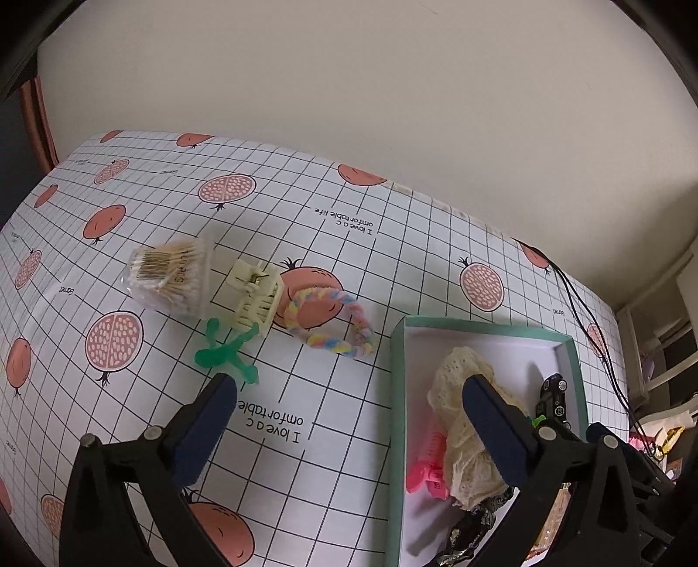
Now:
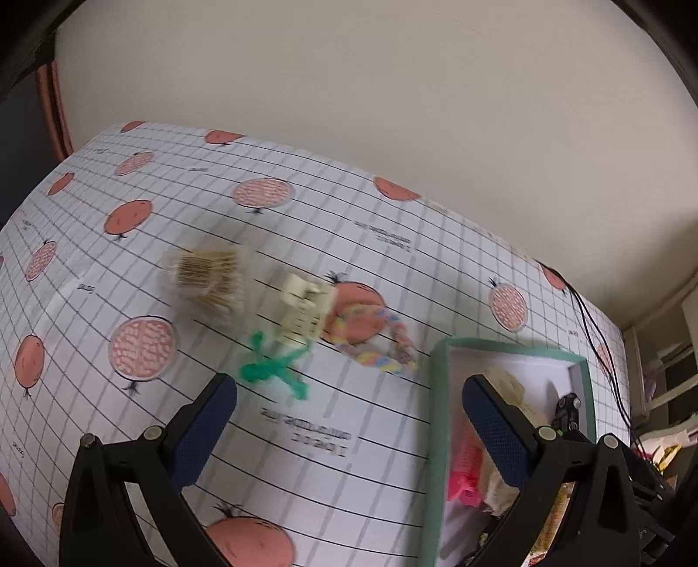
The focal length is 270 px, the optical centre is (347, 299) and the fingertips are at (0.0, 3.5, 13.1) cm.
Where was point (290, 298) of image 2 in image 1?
[236, 282]
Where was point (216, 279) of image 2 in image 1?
[174, 270]
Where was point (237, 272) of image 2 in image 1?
[194, 263]
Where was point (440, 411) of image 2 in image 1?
[401, 396]
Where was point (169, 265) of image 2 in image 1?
[133, 261]
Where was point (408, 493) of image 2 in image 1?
[368, 483]
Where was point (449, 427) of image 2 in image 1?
[408, 411]
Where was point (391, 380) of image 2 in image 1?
[345, 363]
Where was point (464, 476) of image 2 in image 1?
[429, 466]
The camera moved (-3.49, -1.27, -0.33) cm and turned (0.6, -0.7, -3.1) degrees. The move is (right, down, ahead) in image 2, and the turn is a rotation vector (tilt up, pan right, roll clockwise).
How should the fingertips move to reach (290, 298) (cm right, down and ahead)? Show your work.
Same point in image 1: (236, 282)
Lens distortion: too large to triangulate
Depth: about 17.6 cm
Right of the camera = (x - centre x) * depth / focal length = (290 - 347) * 17.6 / 270 = -3.7 cm
Down from the camera = (y - centre y) * depth / focal length = (298 - 299) * 17.6 / 270 = -0.1 cm
Offset = (right, down, depth) - fingertips = (-3.7, -0.1, 17.6) - (0.0, 3.5, 13.1) = (-3.7, -3.6, 4.5) cm
Would closing now pinch that exact spot? no
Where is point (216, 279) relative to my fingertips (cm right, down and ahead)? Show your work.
Same point in image 1: (174, 270)
Lens distortion: too large to triangulate
Depth: about 18.5 cm
Right of the camera: about -9.8 cm
Down from the camera: about -1.5 cm
Offset = (right, down, depth) - fingertips = (-9.8, -1.5, 18.5) - (0.0, 3.5, 13.1) = (-9.8, -5.0, 5.4) cm
Would closing now pinch that exact spot? no
